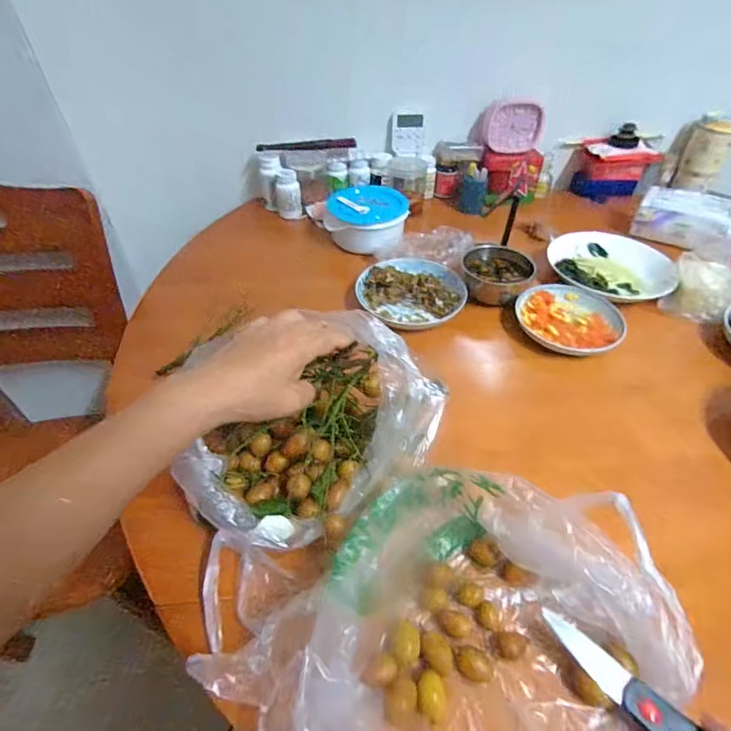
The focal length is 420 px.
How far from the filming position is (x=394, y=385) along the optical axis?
15.36 inches

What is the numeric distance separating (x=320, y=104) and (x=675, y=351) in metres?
0.835

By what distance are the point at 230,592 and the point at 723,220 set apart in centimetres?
98.2

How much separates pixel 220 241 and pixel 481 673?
735 mm

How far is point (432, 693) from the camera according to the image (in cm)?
32.1

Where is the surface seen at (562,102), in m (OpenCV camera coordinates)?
(0.462, -0.615, 0.975)

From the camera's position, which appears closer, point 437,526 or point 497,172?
point 437,526

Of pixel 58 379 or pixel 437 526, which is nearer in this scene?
pixel 437 526

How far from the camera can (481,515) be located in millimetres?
390

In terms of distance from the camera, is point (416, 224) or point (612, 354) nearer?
point (612, 354)

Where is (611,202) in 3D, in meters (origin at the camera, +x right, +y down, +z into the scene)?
(0.583, -0.386, 0.988)

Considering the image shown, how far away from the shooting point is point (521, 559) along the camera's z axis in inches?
14.84

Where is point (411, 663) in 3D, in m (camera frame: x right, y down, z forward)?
(0.037, 0.240, 0.336)

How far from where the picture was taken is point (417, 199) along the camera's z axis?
37.24 inches

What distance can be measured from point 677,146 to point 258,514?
1230 millimetres

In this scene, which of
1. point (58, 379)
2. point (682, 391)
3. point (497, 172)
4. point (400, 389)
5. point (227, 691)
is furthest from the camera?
point (58, 379)

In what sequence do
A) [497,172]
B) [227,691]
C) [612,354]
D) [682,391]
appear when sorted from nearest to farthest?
[227,691], [682,391], [612,354], [497,172]

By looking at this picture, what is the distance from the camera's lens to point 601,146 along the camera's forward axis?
94.0 cm

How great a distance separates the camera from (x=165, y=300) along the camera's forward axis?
2.019 ft

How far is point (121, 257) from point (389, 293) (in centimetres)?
55.0

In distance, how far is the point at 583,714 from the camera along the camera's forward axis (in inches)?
12.81

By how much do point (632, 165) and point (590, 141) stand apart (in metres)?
0.113

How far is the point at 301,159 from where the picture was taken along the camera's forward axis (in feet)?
3.043
